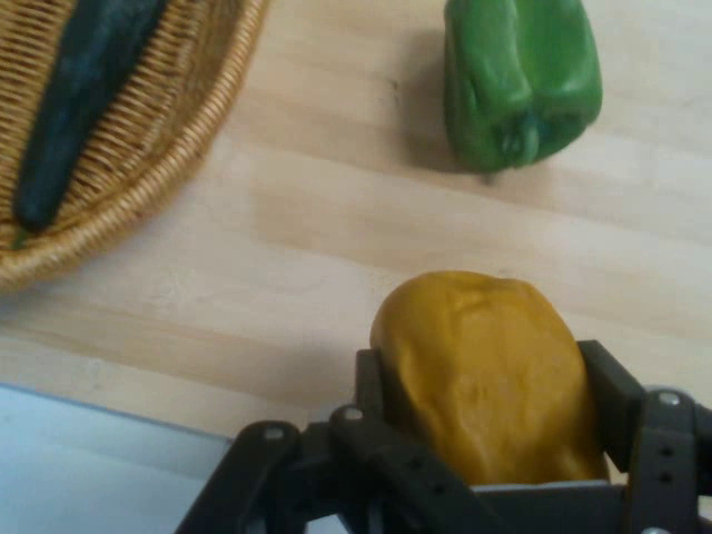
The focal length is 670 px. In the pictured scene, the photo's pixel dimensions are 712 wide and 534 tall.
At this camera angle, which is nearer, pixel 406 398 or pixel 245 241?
pixel 406 398

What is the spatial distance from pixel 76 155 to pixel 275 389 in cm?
13.9

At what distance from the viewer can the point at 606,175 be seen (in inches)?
12.26

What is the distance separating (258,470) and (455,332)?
0.198 feet

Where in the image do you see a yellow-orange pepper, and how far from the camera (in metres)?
[490,373], 0.153 metres

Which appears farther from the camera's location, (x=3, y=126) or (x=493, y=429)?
(x=3, y=126)

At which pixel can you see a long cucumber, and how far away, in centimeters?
(78, 94), 30.1 centimeters

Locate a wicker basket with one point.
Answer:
(168,146)

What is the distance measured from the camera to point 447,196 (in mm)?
306

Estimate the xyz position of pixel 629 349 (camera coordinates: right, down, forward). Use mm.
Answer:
(118, 36, 293)

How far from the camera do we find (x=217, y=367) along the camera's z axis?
0.284 meters

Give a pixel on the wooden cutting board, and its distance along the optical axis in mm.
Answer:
(335, 256), 297 mm

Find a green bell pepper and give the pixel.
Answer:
[522, 78]

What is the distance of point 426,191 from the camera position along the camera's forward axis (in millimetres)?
306

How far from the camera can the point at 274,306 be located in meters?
0.291

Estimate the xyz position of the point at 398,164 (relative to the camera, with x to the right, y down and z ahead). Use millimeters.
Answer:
(19, -47, 309)

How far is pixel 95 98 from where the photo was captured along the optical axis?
0.305 m

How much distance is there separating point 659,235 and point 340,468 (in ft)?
0.754

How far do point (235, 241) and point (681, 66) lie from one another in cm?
22.9

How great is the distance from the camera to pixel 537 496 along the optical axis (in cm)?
11.0

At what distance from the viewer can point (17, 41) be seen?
0.322 m
